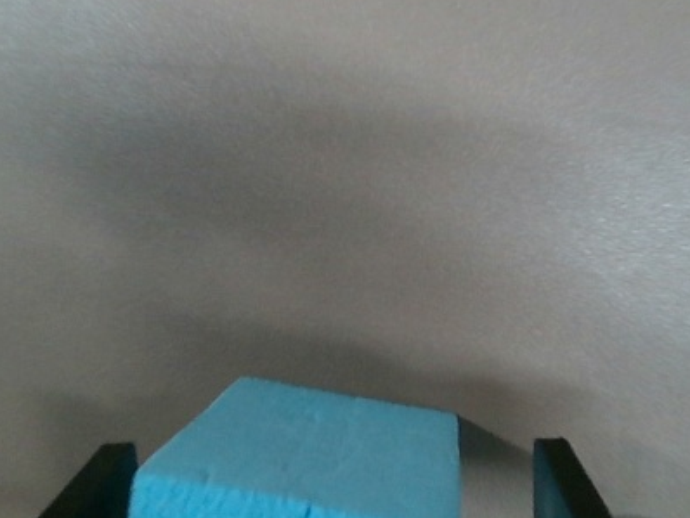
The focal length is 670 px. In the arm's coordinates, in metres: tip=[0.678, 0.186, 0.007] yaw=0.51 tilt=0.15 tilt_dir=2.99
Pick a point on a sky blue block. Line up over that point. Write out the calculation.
Sky blue block: pixel (300, 491)
Where the gripper would land: (337, 449)
Gap right in the picture: about 0.001 m
Gap up in the picture: about 0.010 m (as if seen from straight overhead; perspective puts the point's pixel below the landing spot)
Picture right, in the arm's axes = (cos(yaw), sin(yaw)) = (cos(0.51), sin(0.51)) = (0.873, 0.488)
Picture up, in the arm's axes = (-sin(yaw), cos(yaw)) = (-0.488, 0.873)
Move = gap right * picture right + gap up * picture up = 0.001 * (0.873, 0.488) + 0.010 * (-0.488, 0.873) = (-0.004, 0.009) m
Goal = tip + move = (0.678, 0.186) + (-0.004, 0.009) = (0.674, 0.195) m
Distance to move = sqrt((-0.004)^2 + 0.009^2) = 0.010 m
Already lined up (within 0.02 m)? 0.010 < 0.02, so yes
